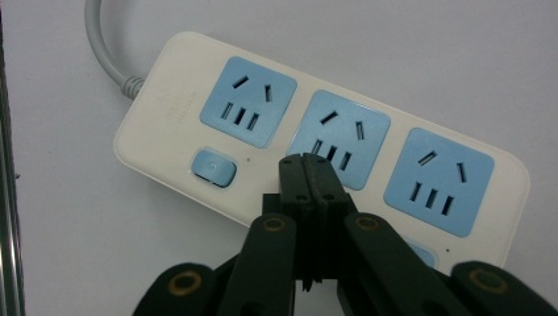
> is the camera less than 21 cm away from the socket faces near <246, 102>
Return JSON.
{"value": true}
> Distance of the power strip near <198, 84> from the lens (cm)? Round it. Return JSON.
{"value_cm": 13}
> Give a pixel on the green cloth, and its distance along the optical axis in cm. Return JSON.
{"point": null, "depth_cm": null}
